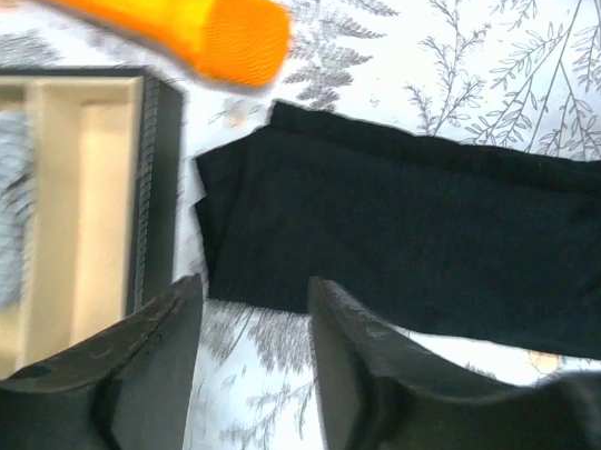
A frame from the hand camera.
Operator: What is the lateral distance, with direction, from the gripper tips to the black underwear garment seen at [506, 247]? No need to be exact.
Robot: The off-center distance of the black underwear garment from the gripper centerline is 12 centimeters to the right.
Operator: In the approach direction, what's the distance between the fingertips and the black underwear garment? No need to be exact.
Robot: Along the gripper's pointing direction, the black underwear garment lies ahead of the fingertips by 6 centimeters.
